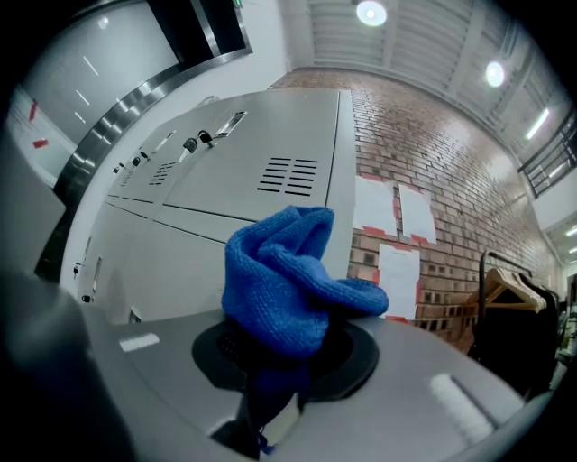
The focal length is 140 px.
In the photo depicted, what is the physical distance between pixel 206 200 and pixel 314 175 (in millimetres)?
146

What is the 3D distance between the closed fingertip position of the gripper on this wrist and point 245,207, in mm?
103

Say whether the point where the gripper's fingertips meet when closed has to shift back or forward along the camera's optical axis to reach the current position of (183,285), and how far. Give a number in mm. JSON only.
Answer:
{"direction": "forward", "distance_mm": 21}

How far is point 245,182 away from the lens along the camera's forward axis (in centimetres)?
16.9

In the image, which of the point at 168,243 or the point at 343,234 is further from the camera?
the point at 168,243

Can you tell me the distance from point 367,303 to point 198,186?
9.51 inches

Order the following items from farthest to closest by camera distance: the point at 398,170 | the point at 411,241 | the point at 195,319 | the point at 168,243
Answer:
1. the point at 398,170
2. the point at 411,241
3. the point at 168,243
4. the point at 195,319

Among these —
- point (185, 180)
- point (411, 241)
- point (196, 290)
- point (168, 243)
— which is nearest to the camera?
point (196, 290)

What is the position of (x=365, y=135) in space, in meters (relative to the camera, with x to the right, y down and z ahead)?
(0.569, -0.710, 0.826)

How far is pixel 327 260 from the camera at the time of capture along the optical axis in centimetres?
12.1

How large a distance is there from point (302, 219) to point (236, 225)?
3.45 inches

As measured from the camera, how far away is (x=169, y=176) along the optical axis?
0.210 metres

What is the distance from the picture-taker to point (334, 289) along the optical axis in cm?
6.1

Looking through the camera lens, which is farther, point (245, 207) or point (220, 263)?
point (245, 207)

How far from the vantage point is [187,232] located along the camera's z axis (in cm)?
15.2

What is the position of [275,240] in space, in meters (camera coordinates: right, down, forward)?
(-0.008, 0.006, 0.077)

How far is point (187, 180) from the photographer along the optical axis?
19.3cm

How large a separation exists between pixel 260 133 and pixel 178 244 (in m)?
0.220

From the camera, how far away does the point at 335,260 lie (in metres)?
0.120

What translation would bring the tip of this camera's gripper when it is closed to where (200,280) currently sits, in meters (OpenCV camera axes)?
(-0.090, 0.001, 0.021)

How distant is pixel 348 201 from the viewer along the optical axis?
0.141 metres

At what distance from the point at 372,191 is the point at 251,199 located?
0.693m

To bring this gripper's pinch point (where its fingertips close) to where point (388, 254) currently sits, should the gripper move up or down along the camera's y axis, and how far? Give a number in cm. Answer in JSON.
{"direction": "down", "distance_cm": 5.0}

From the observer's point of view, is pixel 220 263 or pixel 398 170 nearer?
pixel 220 263

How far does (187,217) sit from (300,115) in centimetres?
27.3

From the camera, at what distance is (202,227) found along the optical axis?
0.151 metres

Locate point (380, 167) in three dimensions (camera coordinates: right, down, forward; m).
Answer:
(0.542, -0.379, 0.690)
